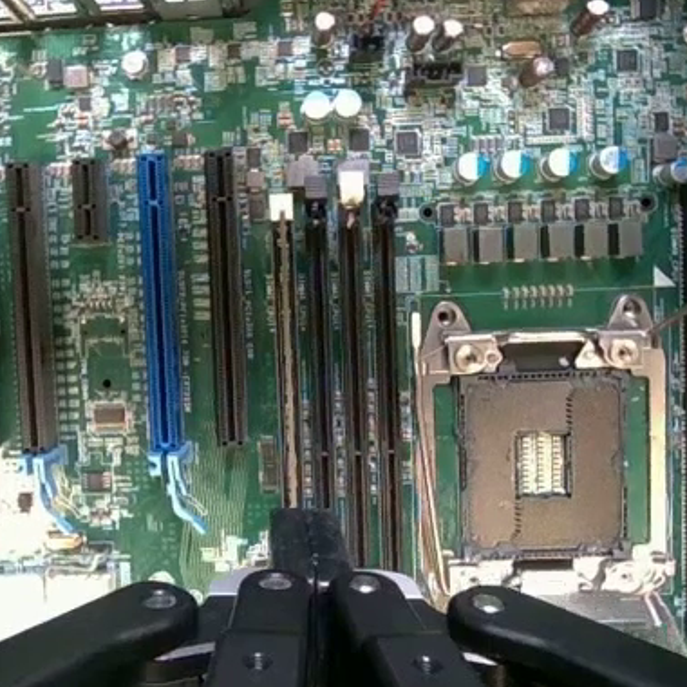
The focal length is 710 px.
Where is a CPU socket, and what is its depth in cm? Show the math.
Position in the image: (546, 449)
Endpoints: (425, 451), (665, 441)
Size in the image = √((665 − 425)² + (451 − 441)²) = 240 px
Real size ≈ 7.4 cm
Distance = focal length × real size / size in the image = 710 × 7.4 / 240 = 21.9 cm
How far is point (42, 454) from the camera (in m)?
0.22
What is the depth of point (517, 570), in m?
0.22
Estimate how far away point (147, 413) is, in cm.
22.6
